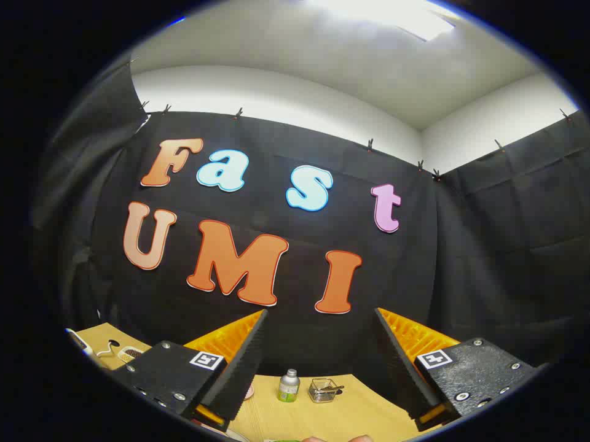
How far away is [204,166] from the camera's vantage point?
2.743 ft

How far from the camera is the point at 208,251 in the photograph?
71.4 cm

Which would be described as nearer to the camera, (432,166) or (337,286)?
(337,286)

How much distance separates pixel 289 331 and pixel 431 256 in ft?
2.653

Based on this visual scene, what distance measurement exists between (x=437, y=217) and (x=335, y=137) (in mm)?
787

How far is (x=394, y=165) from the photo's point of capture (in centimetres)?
102.9

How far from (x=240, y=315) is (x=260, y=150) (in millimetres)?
829

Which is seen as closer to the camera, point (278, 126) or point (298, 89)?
point (278, 126)

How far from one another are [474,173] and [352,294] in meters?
1.053

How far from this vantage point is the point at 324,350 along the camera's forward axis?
25.23 inches

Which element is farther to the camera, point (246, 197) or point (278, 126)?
point (278, 126)

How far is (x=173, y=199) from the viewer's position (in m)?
0.764

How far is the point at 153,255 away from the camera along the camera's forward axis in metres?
0.673

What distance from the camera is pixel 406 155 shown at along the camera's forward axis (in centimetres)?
183.2

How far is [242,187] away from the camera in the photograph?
0.828 meters

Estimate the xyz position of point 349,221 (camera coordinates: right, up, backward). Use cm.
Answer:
(23.4, -0.4, -84.8)

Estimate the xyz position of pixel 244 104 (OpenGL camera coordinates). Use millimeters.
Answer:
(-536, 1302, -1613)

